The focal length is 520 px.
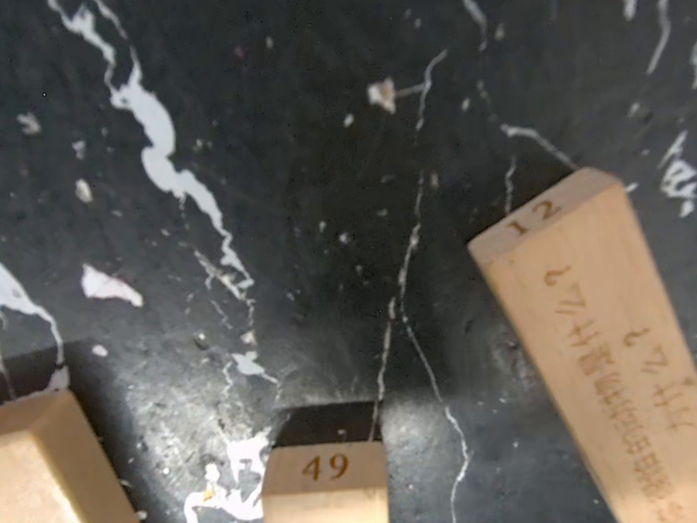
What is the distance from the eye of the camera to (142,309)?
0.337 ft

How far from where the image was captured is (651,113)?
91 mm

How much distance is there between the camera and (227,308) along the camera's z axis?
0.102 m

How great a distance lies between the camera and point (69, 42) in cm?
9.0

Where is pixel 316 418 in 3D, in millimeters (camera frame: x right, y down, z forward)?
(-7, 32, 109)

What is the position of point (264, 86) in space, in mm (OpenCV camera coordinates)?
(-14, -27, 91)

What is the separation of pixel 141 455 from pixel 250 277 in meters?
0.046

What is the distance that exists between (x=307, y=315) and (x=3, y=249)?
0.055m

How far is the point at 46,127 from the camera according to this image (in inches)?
3.69

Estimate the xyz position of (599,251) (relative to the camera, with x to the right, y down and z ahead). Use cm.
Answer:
(4.1, -0.1, 8.3)

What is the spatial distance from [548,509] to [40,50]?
0.132 m

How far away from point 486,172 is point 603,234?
2.3cm

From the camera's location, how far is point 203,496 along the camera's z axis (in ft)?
0.377

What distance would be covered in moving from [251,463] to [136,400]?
27 mm

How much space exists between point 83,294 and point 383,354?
5.8 centimetres

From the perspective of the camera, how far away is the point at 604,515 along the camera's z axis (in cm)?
11.6

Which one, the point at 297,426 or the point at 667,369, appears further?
the point at 297,426

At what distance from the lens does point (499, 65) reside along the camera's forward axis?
8.9 centimetres

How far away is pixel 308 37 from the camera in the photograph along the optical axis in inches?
3.50

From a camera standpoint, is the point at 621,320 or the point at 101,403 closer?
the point at 621,320
